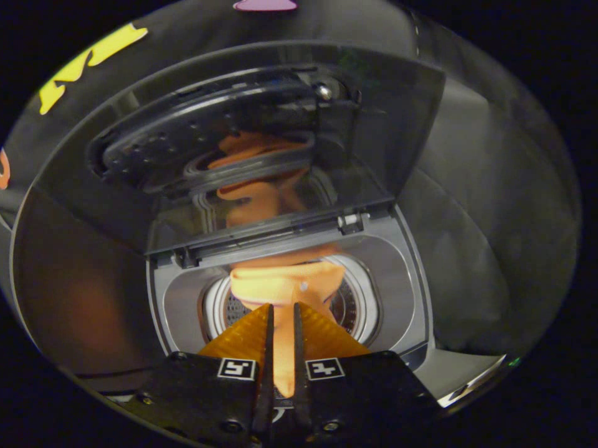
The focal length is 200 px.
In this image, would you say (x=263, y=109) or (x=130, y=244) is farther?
(x=130, y=244)

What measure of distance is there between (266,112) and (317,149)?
5.6 centimetres

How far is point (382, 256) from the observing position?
9.58 inches

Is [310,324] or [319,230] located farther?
[319,230]

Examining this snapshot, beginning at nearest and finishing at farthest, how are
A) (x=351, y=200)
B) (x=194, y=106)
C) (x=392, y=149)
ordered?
(x=194, y=106), (x=392, y=149), (x=351, y=200)

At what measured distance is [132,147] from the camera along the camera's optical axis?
9.0 centimetres

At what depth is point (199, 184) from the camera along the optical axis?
14.8cm

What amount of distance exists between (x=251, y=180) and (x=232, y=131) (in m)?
0.06

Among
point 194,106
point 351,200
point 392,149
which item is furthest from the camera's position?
point 351,200

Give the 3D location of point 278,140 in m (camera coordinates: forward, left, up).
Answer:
(0.130, 0.014, 0.068)

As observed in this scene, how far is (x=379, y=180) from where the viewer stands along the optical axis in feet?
0.68

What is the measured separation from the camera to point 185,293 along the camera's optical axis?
0.24m

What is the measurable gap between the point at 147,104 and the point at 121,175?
7.2cm

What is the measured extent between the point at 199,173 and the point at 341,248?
0.21 meters

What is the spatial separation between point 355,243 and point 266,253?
4.66 inches

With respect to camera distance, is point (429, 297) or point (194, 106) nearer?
point (194, 106)

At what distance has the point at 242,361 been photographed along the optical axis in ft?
0.20

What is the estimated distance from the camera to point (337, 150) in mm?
154

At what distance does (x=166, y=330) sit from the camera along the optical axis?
0.20m

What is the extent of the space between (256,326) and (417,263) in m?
0.20

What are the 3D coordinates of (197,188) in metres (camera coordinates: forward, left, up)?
(0.151, 0.085, 0.035)

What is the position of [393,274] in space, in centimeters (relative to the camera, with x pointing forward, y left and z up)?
(22.8, -12.2, -7.2)

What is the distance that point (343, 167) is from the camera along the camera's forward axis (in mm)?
175
